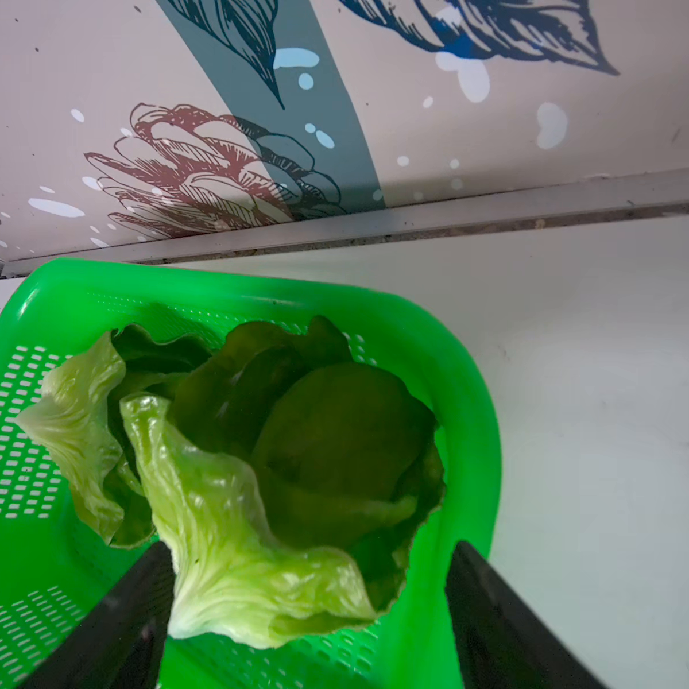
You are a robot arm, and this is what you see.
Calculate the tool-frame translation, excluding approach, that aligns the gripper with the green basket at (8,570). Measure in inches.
left 9.4 inches and down 7.9 inches
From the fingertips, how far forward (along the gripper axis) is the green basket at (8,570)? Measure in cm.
around 13.3 centimetres
